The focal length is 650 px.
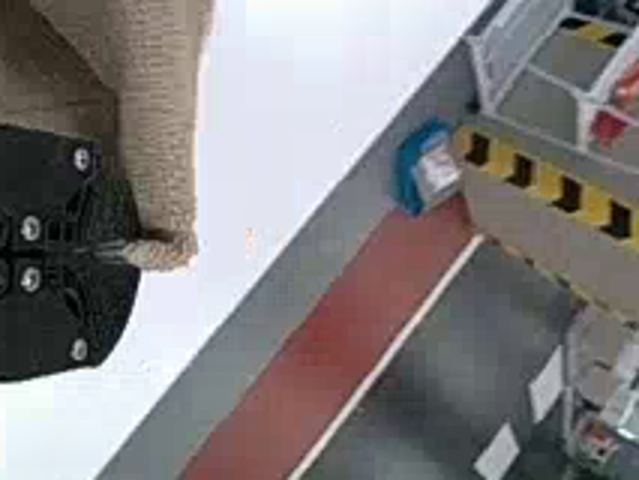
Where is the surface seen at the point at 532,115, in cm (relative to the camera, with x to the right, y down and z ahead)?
(77.6, -45.3, 232.7)

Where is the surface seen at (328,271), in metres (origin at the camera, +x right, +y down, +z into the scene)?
(0.035, 0.109, 2.257)

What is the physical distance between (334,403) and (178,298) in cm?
252.7

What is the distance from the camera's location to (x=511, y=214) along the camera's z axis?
2567 mm

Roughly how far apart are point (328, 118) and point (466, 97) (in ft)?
6.472

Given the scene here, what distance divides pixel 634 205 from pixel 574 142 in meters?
0.306

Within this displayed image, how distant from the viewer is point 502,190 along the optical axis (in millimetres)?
2438

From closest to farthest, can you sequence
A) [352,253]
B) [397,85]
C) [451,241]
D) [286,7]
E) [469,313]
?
1. [286,7]
2. [397,85]
3. [352,253]
4. [451,241]
5. [469,313]

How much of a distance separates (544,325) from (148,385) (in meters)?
5.416

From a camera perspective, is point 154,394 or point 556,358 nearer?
point 154,394

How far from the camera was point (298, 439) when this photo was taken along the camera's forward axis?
110.46 inches

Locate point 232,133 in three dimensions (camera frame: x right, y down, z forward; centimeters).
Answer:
(-5.7, -7.1, 44.2)

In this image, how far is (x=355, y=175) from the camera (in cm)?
207.9

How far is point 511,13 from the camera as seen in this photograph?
2133 millimetres

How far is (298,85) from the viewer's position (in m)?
0.466

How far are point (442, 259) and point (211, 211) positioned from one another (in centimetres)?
260.6

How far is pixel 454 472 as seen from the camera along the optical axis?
5737 mm

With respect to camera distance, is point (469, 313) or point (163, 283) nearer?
point (163, 283)

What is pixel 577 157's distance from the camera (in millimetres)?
2189

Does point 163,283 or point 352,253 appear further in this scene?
point 352,253

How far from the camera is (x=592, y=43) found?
237.1cm

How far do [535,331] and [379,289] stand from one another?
3.152 metres

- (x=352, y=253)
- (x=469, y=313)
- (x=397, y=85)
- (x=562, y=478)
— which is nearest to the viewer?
(x=397, y=85)
